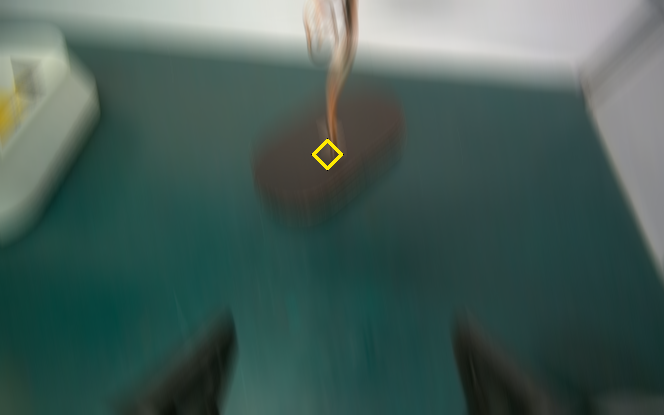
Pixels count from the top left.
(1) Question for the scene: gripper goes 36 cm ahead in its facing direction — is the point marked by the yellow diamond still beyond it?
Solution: no
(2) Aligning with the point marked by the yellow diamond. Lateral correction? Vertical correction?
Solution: 1.5 cm left and 0.5 cm up
